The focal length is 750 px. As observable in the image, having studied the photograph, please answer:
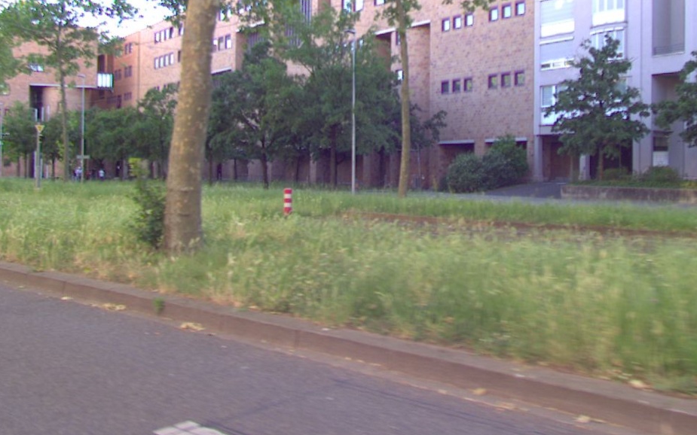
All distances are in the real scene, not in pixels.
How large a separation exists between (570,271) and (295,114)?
37137 millimetres

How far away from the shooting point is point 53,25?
37.4m

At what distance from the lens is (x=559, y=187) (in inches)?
1719

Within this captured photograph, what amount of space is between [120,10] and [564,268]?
3564cm

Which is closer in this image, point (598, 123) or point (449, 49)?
point (598, 123)

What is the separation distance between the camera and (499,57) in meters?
48.5

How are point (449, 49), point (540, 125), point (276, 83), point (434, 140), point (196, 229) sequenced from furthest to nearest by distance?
point (449, 49) → point (434, 140) → point (540, 125) → point (276, 83) → point (196, 229)

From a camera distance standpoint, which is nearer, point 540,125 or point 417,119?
point 540,125

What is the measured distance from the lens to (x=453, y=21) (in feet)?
171

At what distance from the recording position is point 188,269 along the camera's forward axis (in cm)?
876

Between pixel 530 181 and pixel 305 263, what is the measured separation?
130 feet

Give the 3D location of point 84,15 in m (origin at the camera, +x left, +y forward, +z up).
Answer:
(13.52, 38.74, 10.14)

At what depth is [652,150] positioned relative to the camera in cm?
3974

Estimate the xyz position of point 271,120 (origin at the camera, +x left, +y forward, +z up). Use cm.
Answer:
(430, 4255, 535)

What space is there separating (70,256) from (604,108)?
107 ft

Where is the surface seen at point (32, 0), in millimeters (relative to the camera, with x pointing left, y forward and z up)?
(16666, 39954, 11246)

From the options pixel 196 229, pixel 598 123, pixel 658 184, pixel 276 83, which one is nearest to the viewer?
pixel 196 229

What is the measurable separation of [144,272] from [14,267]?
8.34 ft

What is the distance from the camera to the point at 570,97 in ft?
125

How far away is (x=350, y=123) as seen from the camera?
42255 mm

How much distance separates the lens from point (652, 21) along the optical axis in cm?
3935

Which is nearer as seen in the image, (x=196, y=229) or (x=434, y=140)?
(x=196, y=229)

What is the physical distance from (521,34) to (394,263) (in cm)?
4190
